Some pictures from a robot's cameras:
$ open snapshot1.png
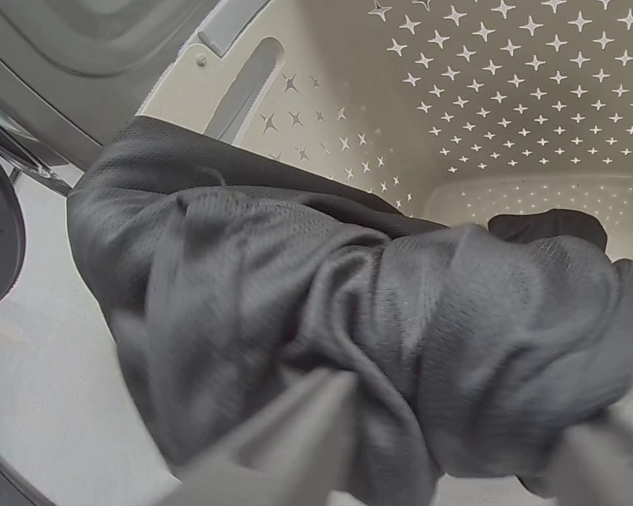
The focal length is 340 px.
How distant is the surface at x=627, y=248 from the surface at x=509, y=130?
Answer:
The distance is about 20 cm.
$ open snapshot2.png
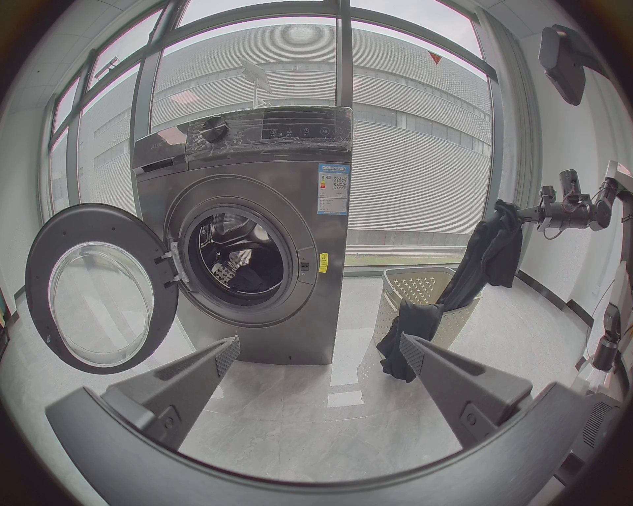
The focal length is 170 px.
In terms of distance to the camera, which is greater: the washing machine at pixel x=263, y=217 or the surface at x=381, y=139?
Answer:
The surface at x=381, y=139 is more distant.
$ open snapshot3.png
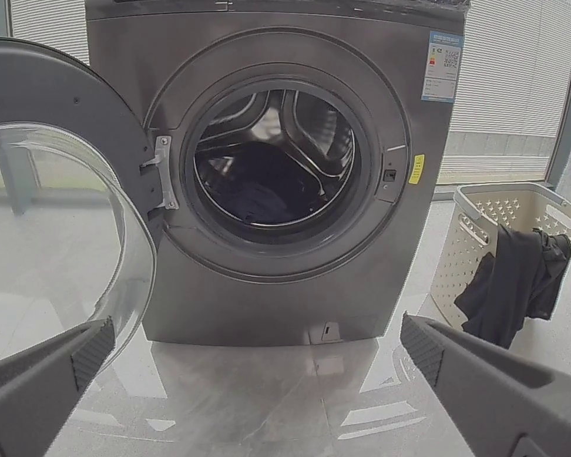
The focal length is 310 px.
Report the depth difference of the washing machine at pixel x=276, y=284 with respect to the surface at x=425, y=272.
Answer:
Something like -40 cm.
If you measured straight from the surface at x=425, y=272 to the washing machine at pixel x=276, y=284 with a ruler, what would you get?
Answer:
I get 64 cm.
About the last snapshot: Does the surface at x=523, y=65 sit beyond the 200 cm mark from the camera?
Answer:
No
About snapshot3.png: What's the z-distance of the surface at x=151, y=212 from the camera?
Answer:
Close to 43 cm.
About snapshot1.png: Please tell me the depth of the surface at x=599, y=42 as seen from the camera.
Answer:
Estimated at 16 cm.
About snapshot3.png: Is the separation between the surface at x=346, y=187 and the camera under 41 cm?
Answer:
No
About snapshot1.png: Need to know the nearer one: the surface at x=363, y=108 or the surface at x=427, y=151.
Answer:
The nearer one is the surface at x=363, y=108.
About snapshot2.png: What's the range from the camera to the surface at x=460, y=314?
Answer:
That's 47 cm.
